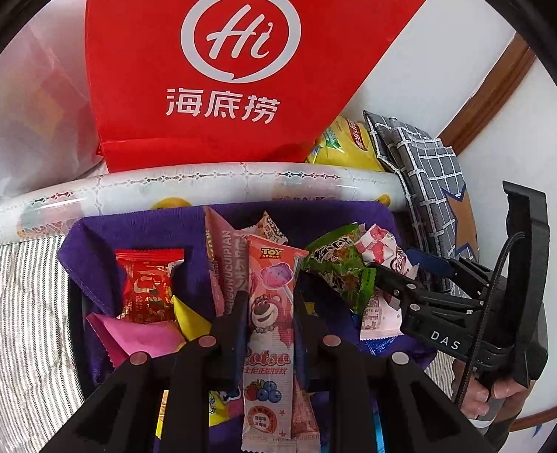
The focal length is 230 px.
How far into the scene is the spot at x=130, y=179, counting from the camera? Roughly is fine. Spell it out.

fourteen centimetres

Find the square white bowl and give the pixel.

can't see any square white bowl

